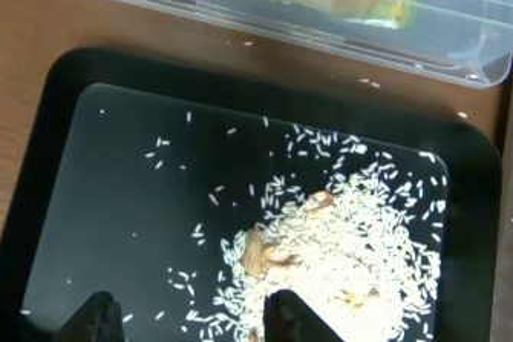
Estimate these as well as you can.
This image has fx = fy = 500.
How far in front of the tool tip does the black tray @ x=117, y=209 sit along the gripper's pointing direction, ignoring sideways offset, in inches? 7.6 inches.
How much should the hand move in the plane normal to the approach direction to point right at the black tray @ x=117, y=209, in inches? Left: 1.7 inches / down: 4.1 inches.
